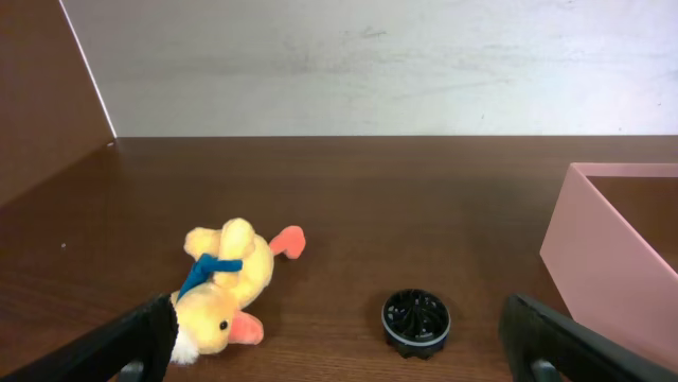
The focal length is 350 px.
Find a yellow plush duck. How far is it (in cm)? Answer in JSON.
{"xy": [231, 253], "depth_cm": 27.7}
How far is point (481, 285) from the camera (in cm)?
31.7
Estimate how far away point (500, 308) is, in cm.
29.4
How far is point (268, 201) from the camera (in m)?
0.459
